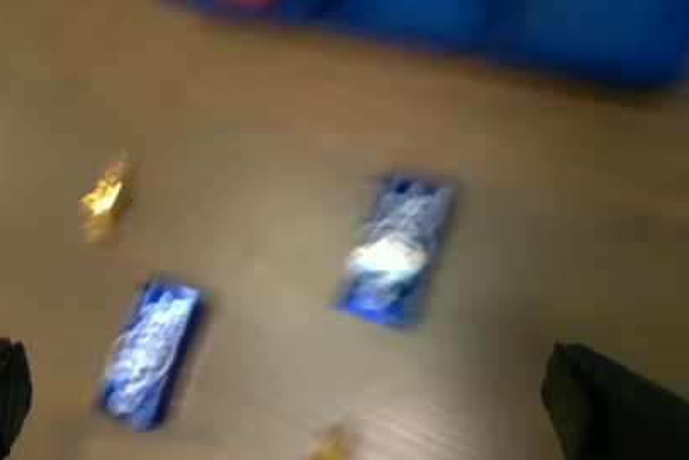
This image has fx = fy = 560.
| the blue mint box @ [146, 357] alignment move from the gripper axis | Left: 87 mm, then down: 169 mm. |
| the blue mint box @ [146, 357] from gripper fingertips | 245 mm. |
